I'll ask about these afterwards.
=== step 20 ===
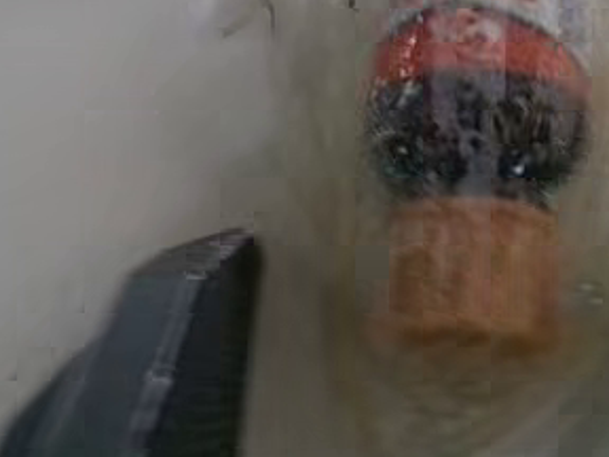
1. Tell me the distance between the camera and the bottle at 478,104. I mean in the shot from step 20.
3.5 inches
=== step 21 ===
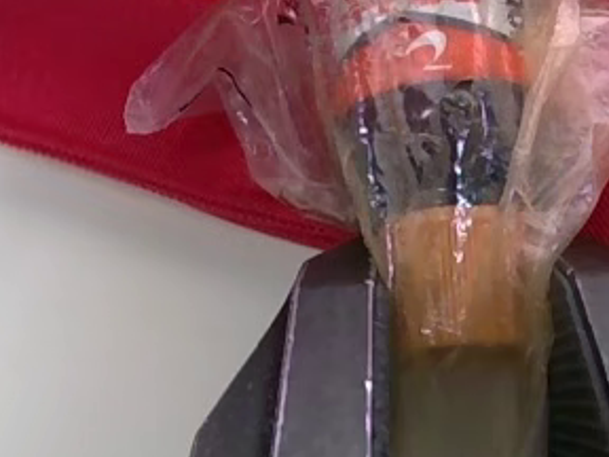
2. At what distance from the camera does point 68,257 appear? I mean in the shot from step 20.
3.9 inches
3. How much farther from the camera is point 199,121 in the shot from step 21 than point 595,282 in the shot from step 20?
0.9 inches
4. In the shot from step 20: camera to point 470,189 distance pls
3.4 inches
